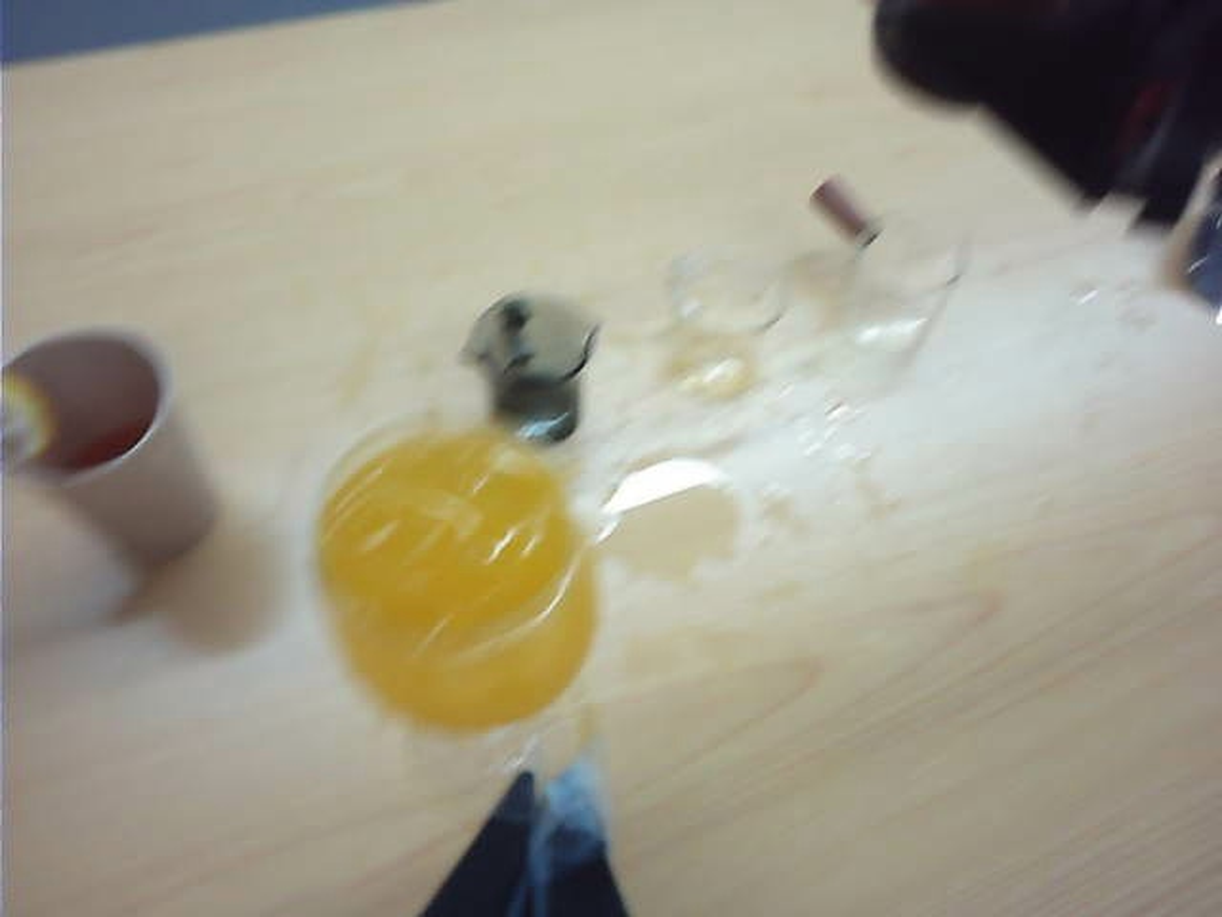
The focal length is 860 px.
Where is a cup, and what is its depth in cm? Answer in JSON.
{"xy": [121, 469], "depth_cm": 33.9}
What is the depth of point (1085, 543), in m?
0.454
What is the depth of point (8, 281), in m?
0.496
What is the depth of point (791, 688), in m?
0.401
